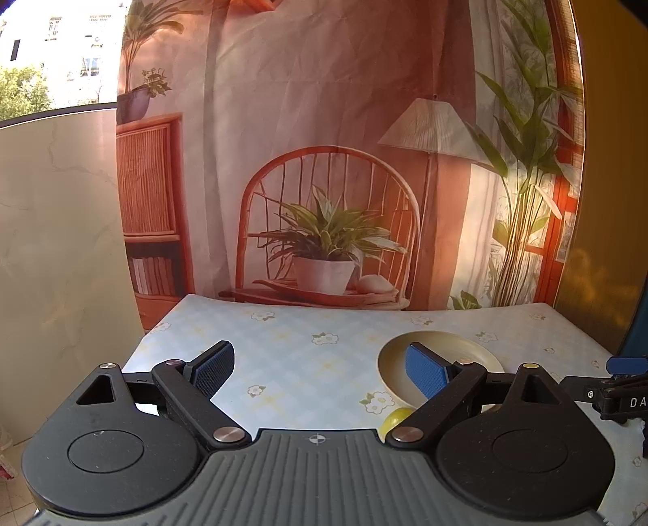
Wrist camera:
1. Could you check if the surface at 254,44 is closer to the camera than 30 centimeters? Write 1 for yes and 0 for no.
0
2. Depth reading at the marble-look wall at 61,243?
64.7 centimeters
3. Compute the depth of the plate at 458,348 in camera coordinates.
44.8 centimeters
4. what's the real distance the marble-look wall at 61,243 to the plate at 458,348
102.0 centimeters
5. How far back from the lens is the surface at 78,158?
62.4 centimeters
6. Could you tell me how far apart the surface at 357,410 and the surface at 78,158 really are?
93.5 centimeters
7. What's the camera's distance to the surface at 312,96?
54.3 centimeters
